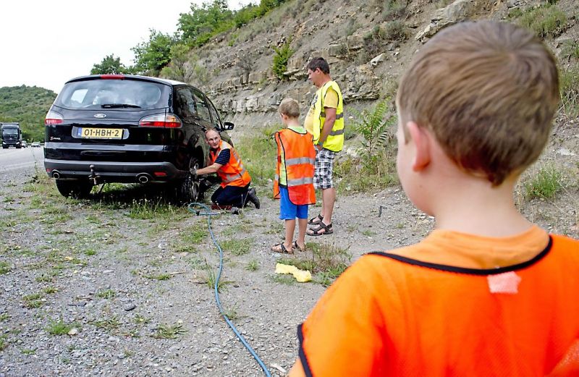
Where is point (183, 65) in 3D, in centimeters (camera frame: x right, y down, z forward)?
(-804, -933, 3506)

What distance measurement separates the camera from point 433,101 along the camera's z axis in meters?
0.91

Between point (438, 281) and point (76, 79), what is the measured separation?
7062 mm

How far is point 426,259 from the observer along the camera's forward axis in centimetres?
87

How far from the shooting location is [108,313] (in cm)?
344

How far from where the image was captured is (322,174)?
19.4 feet

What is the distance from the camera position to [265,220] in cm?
668

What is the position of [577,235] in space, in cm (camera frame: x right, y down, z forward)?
(304, 50, 487)

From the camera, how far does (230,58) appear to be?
99.7ft

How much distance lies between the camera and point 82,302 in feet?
11.9

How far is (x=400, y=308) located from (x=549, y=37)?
32.9 feet

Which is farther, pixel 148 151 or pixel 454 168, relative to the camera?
pixel 148 151

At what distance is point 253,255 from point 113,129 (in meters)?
2.86

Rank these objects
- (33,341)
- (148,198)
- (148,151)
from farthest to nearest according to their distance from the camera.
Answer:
(148,198), (148,151), (33,341)

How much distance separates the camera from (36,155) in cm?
2091

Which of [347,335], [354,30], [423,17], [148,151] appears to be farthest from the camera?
[354,30]

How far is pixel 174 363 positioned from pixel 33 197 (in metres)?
6.16

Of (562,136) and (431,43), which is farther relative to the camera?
(562,136)

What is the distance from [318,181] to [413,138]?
495 cm

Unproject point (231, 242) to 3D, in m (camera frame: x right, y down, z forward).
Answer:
(-0.67, 0.62, 5.34)

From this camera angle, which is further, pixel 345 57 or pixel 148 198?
pixel 345 57

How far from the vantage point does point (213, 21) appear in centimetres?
4631

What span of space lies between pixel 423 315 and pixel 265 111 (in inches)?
810
